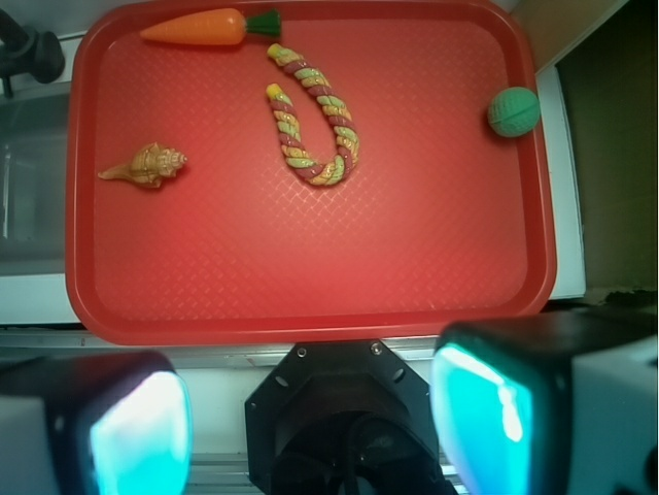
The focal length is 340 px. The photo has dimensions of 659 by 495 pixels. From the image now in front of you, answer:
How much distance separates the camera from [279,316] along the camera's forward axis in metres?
0.276

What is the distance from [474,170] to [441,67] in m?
0.096

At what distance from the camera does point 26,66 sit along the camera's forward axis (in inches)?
10.50

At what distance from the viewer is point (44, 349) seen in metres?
0.277

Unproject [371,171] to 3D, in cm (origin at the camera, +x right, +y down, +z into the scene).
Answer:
(4.8, -6.7, 28.3)

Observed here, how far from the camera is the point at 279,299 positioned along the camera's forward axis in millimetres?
276

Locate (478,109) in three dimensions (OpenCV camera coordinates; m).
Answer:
(0.144, -0.124, 0.288)

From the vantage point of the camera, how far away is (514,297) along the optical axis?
27.8 centimetres

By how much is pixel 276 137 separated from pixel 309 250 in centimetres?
9.8

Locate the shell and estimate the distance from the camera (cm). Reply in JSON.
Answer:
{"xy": [149, 165], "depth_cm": 25.4}

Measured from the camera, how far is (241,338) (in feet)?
0.868

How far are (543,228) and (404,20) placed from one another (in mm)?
218

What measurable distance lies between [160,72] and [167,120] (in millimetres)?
44

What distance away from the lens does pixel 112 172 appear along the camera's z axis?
0.897 feet

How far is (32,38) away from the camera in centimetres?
25.8
